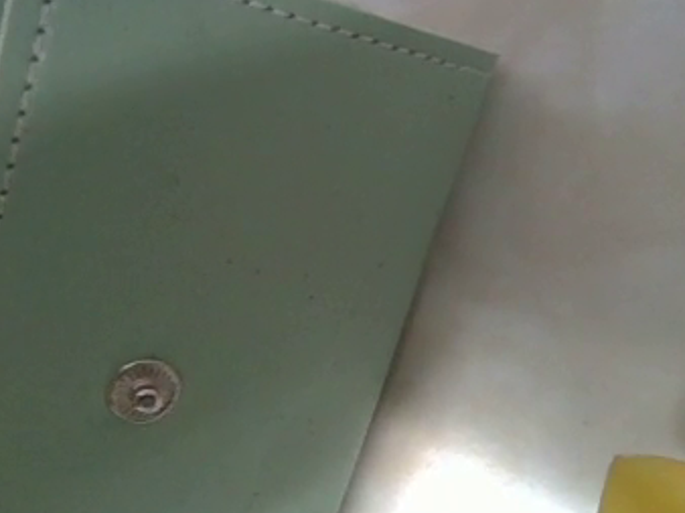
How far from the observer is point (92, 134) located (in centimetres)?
8.2

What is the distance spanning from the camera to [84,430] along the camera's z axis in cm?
9.5

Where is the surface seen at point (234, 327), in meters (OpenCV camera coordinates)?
(-0.014, 0.009, 0.105)

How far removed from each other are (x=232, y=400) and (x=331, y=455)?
27mm

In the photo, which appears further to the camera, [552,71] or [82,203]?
[552,71]

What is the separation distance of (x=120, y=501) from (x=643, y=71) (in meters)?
0.092

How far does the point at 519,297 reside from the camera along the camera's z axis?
12.6 centimetres

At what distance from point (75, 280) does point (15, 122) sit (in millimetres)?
20

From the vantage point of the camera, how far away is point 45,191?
8.1cm

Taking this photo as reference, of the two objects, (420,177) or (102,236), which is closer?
(102,236)

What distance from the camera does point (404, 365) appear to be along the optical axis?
137mm

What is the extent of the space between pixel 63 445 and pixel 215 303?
2.5 centimetres

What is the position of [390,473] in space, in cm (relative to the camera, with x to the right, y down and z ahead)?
(0.8, 3.6, 13.9)

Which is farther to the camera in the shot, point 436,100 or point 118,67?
point 436,100

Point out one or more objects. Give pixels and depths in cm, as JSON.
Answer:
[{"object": "card holder", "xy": [205, 250], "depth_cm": 9.7}, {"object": "small shiny metal stud", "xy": [144, 392], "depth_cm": 9.9}]

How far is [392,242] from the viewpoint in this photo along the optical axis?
120mm

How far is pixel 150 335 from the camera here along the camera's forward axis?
0.096m

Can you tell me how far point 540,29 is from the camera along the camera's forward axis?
0.402 ft
